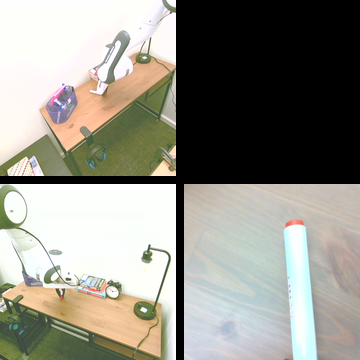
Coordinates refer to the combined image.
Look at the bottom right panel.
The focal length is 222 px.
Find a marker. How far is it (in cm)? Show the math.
Position in the image: (299, 290)
Endpoints: (288, 291), (311, 289)
Size in the image = sqrt((311 - 288)**2 + (291 - 289)**2) = 23 px
True size ~ 1.6 cm
Depth = focal length * true size / size in the image = 222 * 1.6 / 23 = 15.4 cm
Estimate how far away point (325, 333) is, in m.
0.17
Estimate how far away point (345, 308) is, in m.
0.17
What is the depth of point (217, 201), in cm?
18.7
